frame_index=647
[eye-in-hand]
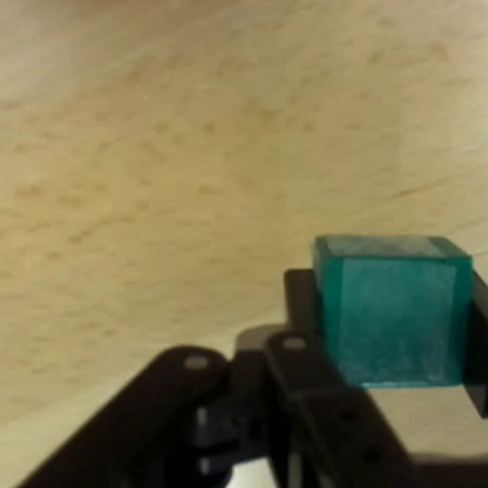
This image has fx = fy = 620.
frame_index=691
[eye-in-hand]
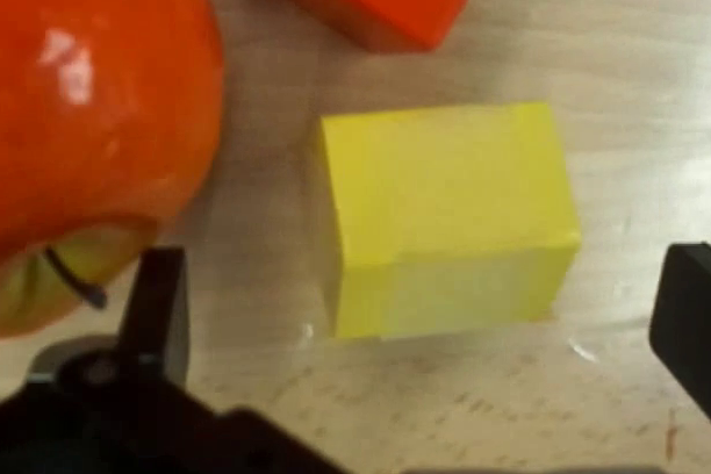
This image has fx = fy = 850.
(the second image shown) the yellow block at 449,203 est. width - 4.1 centimeters
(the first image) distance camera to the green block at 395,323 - 14.1 centimeters
